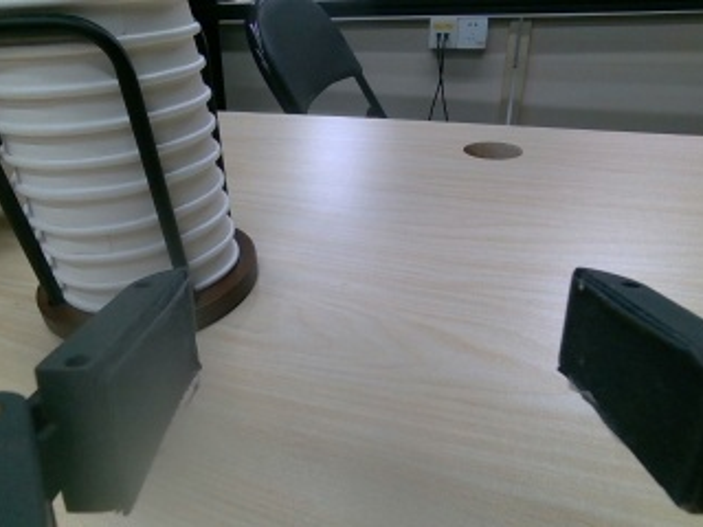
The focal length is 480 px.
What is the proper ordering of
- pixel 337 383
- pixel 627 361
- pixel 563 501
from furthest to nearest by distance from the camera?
pixel 337 383 > pixel 563 501 > pixel 627 361

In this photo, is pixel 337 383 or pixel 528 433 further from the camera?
pixel 337 383

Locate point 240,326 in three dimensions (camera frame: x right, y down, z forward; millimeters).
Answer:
(-50, 28, 216)

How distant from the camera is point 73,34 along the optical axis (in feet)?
0.481

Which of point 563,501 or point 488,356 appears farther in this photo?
point 488,356

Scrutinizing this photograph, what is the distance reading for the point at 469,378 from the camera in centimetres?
18.3

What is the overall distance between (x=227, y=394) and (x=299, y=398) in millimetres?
28

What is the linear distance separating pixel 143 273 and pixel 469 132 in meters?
0.354

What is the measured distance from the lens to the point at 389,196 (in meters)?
0.337

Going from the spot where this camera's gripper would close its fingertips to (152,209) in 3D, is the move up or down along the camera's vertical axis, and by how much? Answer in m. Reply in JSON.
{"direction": "up", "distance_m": 0.028}

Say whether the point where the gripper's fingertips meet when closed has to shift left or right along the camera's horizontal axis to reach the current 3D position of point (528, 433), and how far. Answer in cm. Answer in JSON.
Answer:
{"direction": "right", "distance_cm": 5.3}

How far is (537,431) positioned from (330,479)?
71mm

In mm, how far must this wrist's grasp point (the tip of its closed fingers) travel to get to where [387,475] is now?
70

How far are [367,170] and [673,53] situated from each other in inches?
53.82

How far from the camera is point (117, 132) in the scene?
6.66 inches

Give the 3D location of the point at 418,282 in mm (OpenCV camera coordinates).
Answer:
(34, 9, 242)

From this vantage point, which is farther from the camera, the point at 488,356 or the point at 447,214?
the point at 447,214

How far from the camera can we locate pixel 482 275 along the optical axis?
245 mm

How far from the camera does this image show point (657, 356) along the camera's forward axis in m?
0.074

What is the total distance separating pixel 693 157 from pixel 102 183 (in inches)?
16.55

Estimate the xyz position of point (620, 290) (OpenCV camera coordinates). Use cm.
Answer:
(4.8, 0.5, 8.5)

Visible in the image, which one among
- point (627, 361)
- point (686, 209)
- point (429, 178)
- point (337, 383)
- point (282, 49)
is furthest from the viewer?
point (282, 49)

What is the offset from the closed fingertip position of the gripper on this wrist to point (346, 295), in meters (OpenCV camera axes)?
(-0.008, 0.009, 0.121)

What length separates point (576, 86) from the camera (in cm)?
143.3

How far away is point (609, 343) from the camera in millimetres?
85

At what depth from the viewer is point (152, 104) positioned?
0.571 ft

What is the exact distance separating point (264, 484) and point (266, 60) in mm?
709
